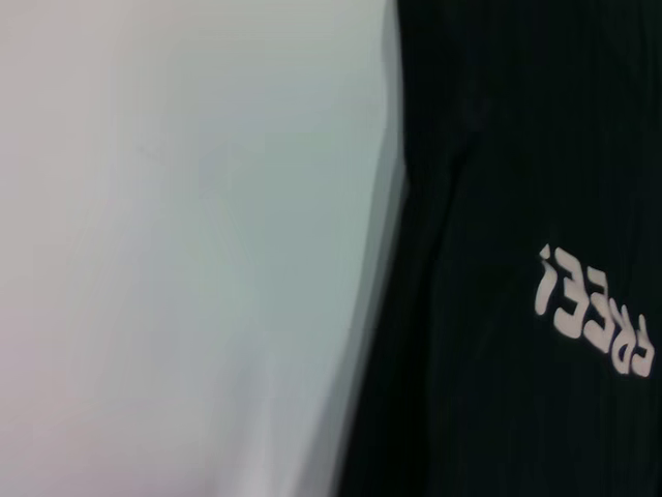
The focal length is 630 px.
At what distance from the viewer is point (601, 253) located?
1.373 feet

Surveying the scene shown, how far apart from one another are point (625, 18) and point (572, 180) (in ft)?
0.750

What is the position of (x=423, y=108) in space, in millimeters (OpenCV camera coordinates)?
(45, -66, 288)

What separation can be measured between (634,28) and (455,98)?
35.2 centimetres

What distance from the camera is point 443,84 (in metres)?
0.294

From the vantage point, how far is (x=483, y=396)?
28.4 centimetres

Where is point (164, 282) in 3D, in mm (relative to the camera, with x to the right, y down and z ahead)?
(-48, 9, 189)

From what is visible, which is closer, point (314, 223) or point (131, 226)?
point (131, 226)

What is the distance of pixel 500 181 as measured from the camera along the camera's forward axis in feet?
1.061

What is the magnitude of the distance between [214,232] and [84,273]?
0.150 ft

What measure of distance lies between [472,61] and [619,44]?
0.259 metres

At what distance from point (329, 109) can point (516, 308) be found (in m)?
0.145

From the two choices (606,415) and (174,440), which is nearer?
(174,440)

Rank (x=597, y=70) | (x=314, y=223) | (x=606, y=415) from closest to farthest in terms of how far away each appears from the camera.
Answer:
(x=314, y=223), (x=606, y=415), (x=597, y=70)

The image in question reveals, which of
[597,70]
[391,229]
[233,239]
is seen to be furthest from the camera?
[597,70]

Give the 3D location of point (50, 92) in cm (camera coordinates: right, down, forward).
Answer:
(-7.5, -4.4, 17.5)

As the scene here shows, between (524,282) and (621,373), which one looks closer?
(524,282)

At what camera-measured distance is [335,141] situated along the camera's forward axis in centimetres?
25.5

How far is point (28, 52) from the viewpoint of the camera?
17.3 centimetres

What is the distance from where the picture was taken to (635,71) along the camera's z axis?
53.0cm

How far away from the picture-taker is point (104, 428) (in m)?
0.168

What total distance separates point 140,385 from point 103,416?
1.3cm

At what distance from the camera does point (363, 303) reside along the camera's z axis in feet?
0.820
